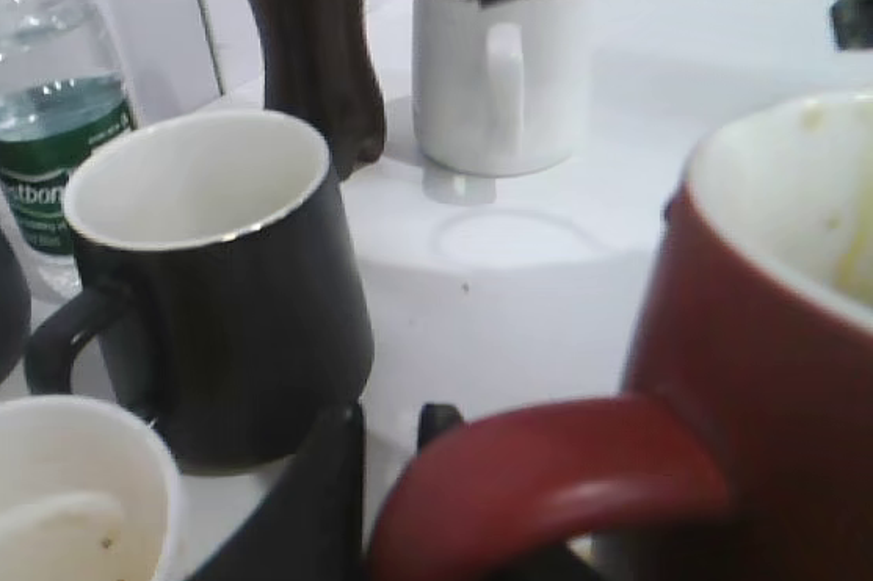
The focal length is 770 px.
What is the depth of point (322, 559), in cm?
7.6
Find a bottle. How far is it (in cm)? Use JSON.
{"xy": [35, 66], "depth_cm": 25.9}
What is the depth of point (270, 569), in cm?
7.4
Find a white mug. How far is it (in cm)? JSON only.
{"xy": [502, 71], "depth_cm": 30.9}
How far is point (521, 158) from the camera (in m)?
0.34
